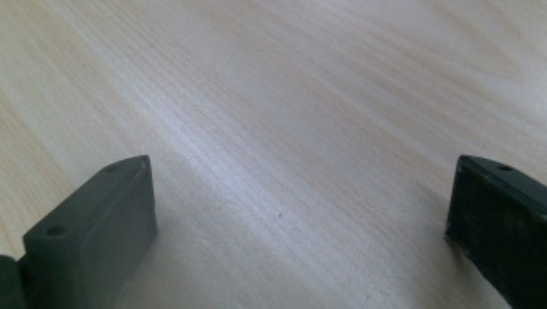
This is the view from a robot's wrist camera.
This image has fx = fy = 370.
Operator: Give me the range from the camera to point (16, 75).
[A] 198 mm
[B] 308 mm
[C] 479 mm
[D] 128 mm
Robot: D
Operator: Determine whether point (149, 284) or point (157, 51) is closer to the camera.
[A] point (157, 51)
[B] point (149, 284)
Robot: B
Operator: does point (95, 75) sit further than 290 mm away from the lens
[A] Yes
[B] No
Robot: B
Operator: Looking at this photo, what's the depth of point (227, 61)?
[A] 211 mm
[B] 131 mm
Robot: B
